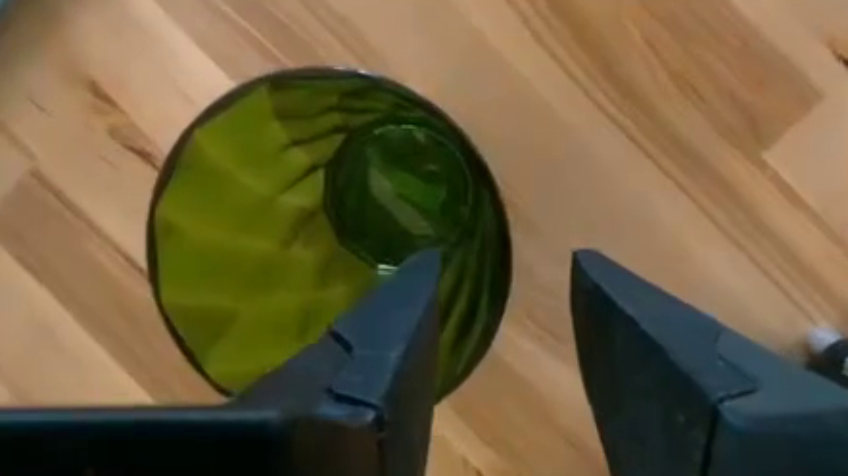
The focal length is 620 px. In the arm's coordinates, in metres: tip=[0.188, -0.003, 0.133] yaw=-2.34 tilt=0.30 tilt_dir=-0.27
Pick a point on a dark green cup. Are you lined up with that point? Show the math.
Dark green cup: at (329, 237)
Going straight down, the gripper lands at: (533, 179)
Error right in the image ≈ -0.084 m
Error up in the image ≈ -0.026 m
Image right, in the arm's axes = (cos(yaw), sin(yaw)) = (cos(-2.34), sin(-2.34)) = (-0.696, -0.718)
Image up, in the arm's axes = (-sin(yaw), cos(yaw)) = (0.718, -0.696)
Move = error right * image right + error up * image up = -0.084 * (-0.696, -0.718) + (-0.026) * (0.718, -0.696) = (0.040, 0.078) m
New position = tip + move = (0.188, -0.003) + (0.040, 0.078) = (0.228, 0.075) m
Length of the move = sqrt(0.040^2 + 0.078^2) = 0.088 m
Lined up (within 0.02 m)? 0.088 >= 0.02, so no
